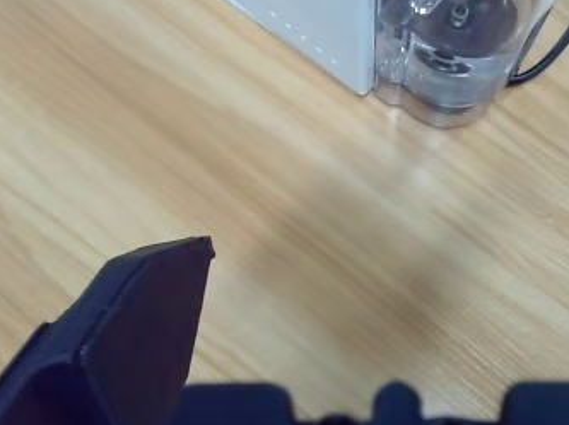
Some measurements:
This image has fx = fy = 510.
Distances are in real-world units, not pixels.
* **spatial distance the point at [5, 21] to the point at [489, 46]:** 30.5 cm
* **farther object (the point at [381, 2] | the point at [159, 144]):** The point at [159, 144]
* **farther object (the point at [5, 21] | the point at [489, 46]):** The point at [5, 21]
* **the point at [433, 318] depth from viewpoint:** 27.9 cm
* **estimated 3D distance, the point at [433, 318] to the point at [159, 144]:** 19.5 cm
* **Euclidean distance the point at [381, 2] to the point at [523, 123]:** 12.8 cm
